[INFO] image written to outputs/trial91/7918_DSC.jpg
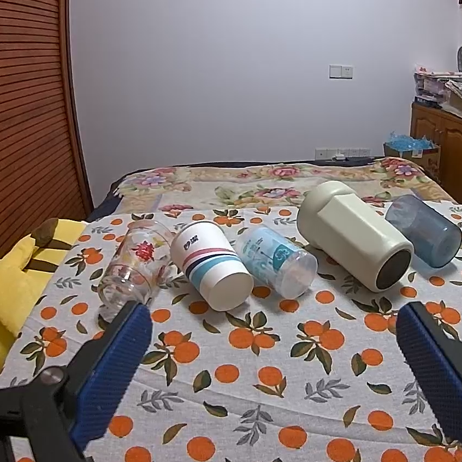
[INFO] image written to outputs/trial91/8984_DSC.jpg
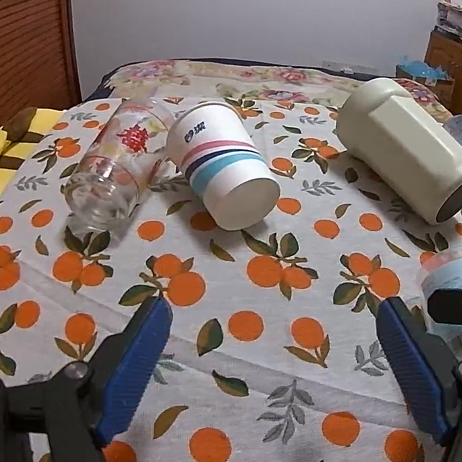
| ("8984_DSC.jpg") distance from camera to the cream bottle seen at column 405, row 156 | 10 inches |
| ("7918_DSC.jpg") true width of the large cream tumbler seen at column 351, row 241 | 3 inches |
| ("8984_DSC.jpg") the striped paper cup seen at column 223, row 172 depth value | 9 inches |
